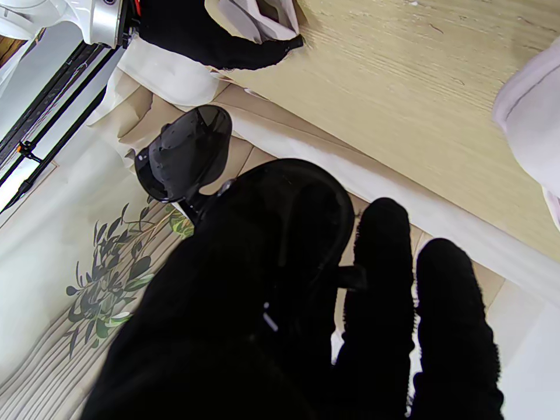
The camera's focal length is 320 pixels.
Input: How much further away from here is point <25, 336> than point <454, 95>?
1. 34.7 centimeters
2. 19.2 centimeters
Output: 1
Input: How far does point <354, 154> sit from point <354, 108>?
1. 13.5 centimeters
2. 8.8 centimeters
Output: 1
Input: Distance from camera: which is greater, point <126, 92> or point <83, 383>?
1. point <126, 92>
2. point <83, 383>
Output: 1
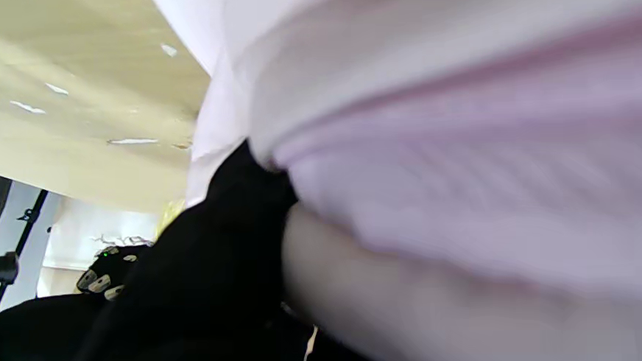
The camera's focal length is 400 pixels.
Input: How much further away from here is point <73, 159> than point <1, 274>?
1. 3.9 centimeters
2. 15.2 centimeters
3. 30.0 centimeters
4. 7.7 centimeters
Output: 3
Input: How far does point <73, 159> sit from point <9, 115>?
1. 10.6 centimeters
2. 20.9 centimeters
3. 14.9 centimeters
Output: 3
Input: Distance from camera: which is greater, point <9, 115> or point <95, 25>?
1. point <9, 115>
2. point <95, 25>
Output: 1
